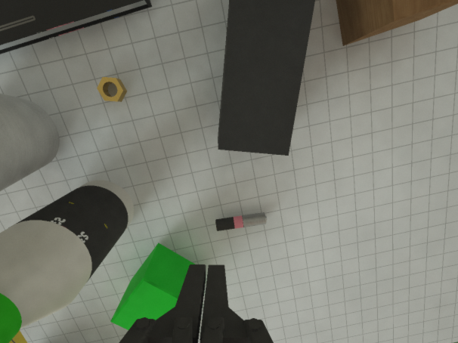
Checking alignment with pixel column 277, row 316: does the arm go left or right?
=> right
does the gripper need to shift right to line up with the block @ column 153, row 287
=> no
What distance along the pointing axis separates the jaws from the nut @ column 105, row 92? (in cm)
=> ~8.2 centimeters
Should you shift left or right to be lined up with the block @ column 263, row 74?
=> right
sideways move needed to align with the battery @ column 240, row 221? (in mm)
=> 22 millimeters to the right
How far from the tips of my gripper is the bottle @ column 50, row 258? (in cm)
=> ~7.7 centimeters
